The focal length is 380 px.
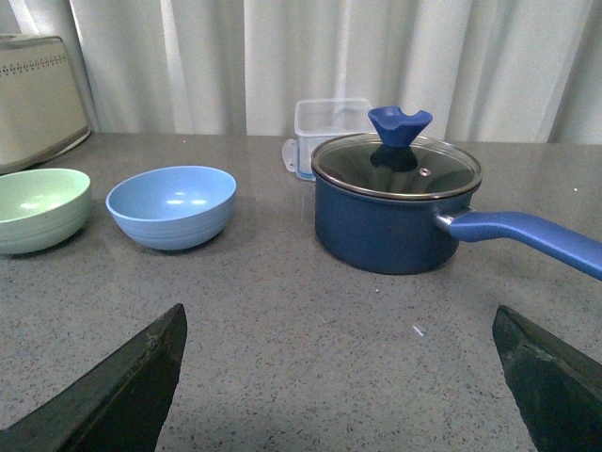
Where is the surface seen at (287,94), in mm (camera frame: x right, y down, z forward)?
(-27, -261, 718)

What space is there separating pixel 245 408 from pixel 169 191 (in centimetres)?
29.3

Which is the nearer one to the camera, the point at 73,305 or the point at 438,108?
the point at 73,305

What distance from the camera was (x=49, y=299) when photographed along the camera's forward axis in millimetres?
336

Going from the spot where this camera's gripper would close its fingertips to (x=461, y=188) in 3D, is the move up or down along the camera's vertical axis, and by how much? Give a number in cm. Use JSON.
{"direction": "up", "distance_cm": 5.9}

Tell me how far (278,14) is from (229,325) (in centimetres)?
55.7

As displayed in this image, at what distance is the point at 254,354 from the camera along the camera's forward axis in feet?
0.925

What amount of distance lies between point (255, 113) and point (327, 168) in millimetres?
420

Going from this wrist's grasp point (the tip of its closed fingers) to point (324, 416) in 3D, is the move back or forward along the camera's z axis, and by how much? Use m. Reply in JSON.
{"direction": "forward", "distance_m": 0.139}

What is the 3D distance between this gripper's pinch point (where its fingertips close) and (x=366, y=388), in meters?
0.182

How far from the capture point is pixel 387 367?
271mm

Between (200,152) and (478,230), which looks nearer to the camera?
(478,230)

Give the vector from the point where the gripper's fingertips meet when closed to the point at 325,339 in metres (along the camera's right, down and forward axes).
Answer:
(0.011, 0.063, 0.194)

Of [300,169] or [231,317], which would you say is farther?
[300,169]

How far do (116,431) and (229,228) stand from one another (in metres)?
0.378

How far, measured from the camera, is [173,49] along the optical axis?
2.202 ft

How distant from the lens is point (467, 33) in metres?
0.646

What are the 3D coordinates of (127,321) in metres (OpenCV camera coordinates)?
(-0.146, 0.076, 0.312)

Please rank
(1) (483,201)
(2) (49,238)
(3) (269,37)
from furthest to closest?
(3) (269,37)
(1) (483,201)
(2) (49,238)

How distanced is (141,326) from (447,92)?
63.9cm

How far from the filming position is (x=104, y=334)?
0.985 ft

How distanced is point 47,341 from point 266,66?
1.857 ft

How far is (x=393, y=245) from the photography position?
1.123 ft

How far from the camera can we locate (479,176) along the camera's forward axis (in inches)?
13.65

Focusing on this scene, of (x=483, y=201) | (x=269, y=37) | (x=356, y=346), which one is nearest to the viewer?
(x=356, y=346)

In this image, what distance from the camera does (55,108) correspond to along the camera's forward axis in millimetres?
639

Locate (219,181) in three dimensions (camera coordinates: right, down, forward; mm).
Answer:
(-96, -58, 441)
